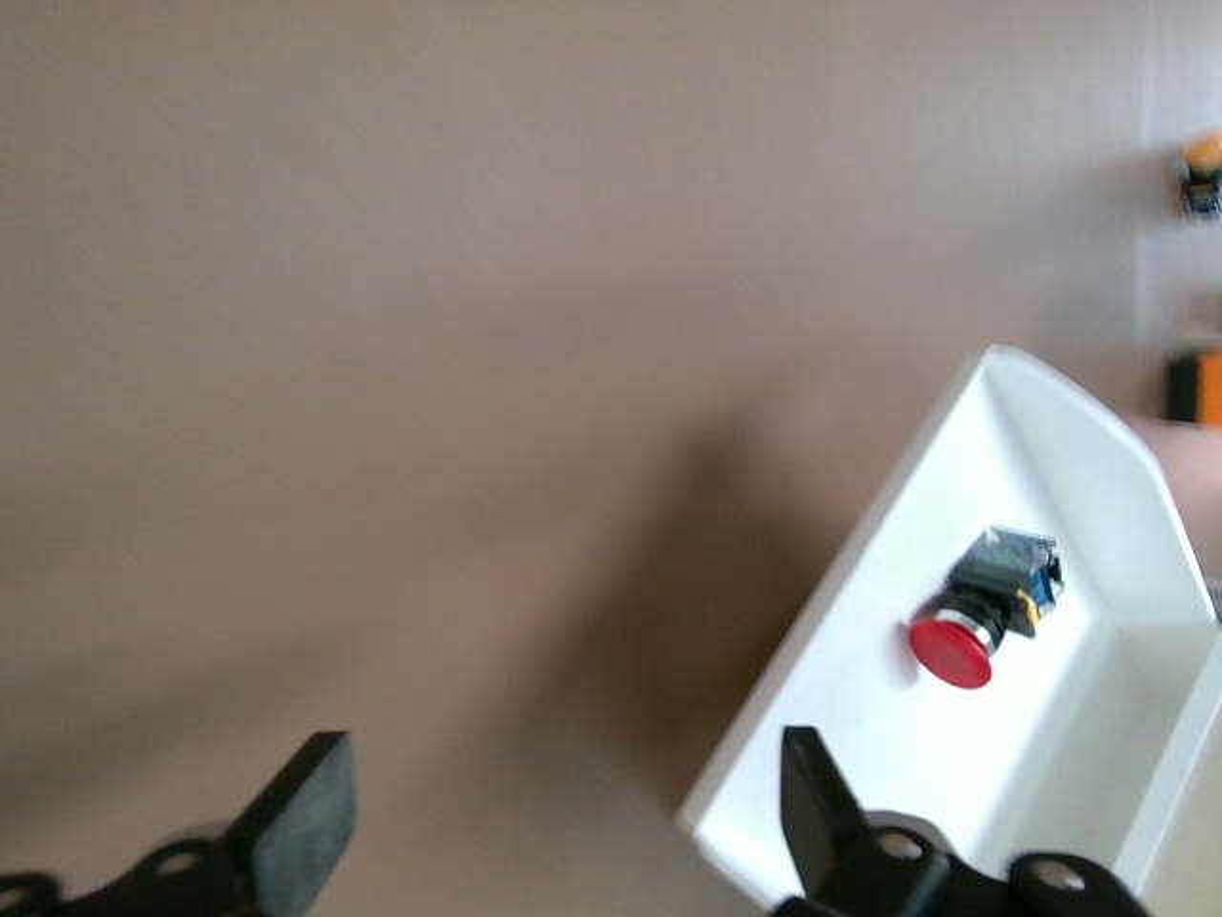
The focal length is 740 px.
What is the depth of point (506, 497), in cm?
38.0
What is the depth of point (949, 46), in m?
0.514
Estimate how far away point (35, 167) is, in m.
0.257
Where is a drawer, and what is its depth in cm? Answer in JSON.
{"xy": [1070, 461], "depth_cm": 38.2}
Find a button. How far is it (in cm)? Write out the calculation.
Pixel: (965, 640)
Edges: (917, 619), (984, 685)
Size in the image = √((984 − 917)² + (685 − 619)²) = 94 px
Real size ≈ 4.2 cm
Depth = focal length × real size ÷ size in the image = 740 × 4.2 ÷ 94 = 33.1 cm
